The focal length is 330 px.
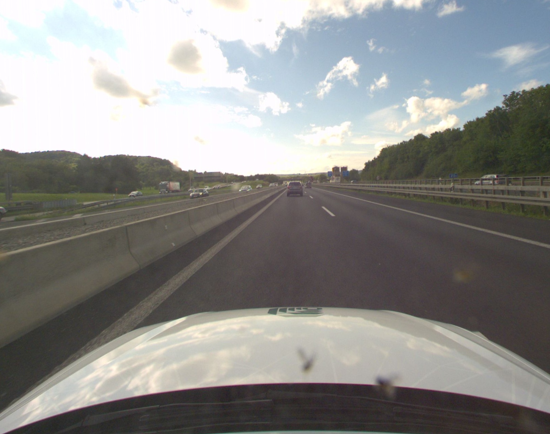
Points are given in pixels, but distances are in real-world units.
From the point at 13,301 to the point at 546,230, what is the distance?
474 inches

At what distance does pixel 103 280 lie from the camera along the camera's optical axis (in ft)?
16.8

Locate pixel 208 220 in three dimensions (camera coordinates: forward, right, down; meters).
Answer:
(11.61, -2.26, 0.09)

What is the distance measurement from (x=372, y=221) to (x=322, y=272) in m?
7.52

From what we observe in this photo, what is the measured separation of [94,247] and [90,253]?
98mm

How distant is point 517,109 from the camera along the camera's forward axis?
45501mm

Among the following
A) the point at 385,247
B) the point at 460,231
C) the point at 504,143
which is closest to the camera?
the point at 385,247

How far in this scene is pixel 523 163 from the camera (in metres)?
42.5

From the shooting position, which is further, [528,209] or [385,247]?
[528,209]

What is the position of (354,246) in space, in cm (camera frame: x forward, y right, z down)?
(789, 190, 67)

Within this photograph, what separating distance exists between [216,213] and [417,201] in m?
16.1

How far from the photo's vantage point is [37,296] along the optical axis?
409 cm

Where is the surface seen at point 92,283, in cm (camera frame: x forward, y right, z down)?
(493, -254, 91)

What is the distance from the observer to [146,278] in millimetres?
5717

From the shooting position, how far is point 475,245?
7535mm

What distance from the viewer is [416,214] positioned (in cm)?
1443

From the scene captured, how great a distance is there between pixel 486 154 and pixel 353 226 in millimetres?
47963

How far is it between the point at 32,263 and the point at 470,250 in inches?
298

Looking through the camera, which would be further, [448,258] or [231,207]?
[231,207]

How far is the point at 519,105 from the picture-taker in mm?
50345

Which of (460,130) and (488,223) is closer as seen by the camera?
(488,223)

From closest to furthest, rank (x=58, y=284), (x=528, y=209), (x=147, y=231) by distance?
(x=58, y=284) < (x=147, y=231) < (x=528, y=209)

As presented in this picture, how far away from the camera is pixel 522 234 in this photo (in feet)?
28.7
